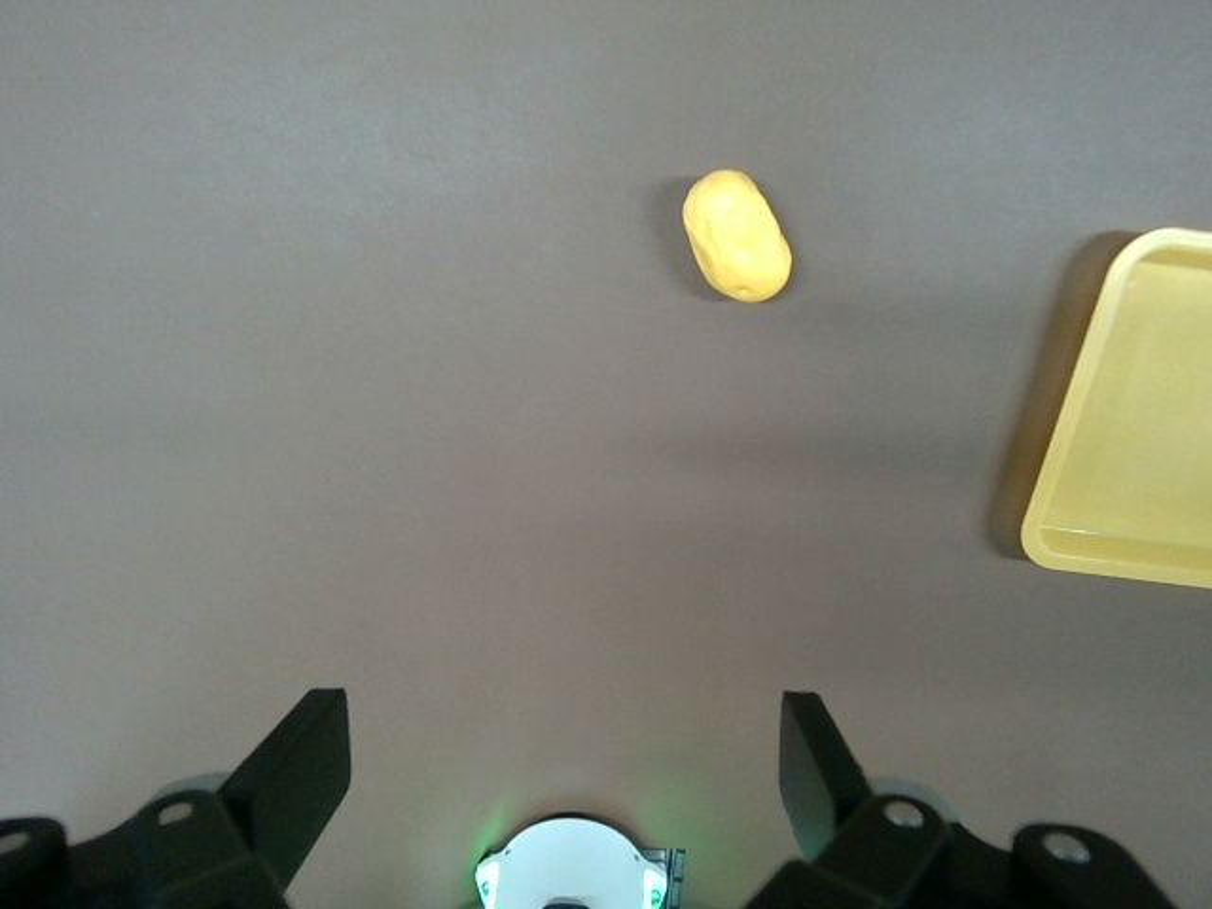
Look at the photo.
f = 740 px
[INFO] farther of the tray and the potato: The tray.
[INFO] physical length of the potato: 89 millimetres.
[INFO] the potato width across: 59 millimetres.
